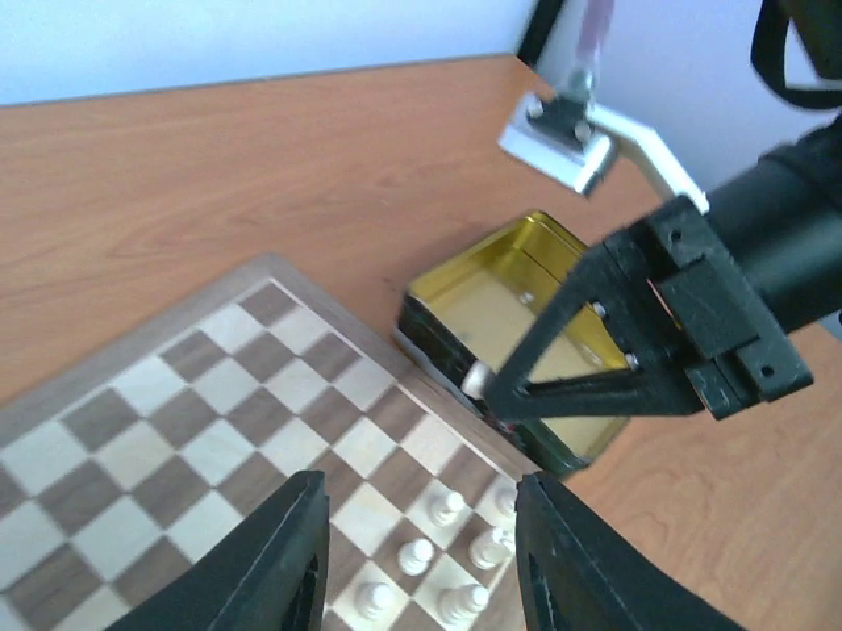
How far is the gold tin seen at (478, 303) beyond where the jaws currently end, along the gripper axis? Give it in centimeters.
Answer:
33.1
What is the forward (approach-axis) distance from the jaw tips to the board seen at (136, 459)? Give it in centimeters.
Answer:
14.5
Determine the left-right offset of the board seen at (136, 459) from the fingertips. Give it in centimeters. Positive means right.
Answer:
-15.5
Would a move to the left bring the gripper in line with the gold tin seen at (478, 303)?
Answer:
no
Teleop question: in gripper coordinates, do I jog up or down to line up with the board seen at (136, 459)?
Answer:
down
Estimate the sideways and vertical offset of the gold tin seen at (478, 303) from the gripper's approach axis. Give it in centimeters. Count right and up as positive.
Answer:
(4.7, -10.1)
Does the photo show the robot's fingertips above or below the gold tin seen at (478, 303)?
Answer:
below
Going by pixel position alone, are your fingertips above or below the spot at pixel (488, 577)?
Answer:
above
